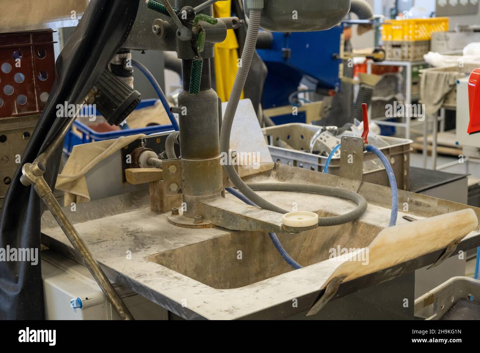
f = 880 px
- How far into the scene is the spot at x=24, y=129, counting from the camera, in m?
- 2.68 m
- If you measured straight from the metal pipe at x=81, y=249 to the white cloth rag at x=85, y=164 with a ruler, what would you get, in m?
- 0.51 m
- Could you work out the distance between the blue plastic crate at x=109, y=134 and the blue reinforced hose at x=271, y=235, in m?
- 1.16 m
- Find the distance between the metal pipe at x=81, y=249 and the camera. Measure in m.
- 2.27 m
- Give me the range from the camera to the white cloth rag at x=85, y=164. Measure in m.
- 2.72 m
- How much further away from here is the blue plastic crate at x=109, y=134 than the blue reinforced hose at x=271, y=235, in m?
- 0.92 m
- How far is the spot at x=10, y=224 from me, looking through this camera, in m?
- 2.42 m
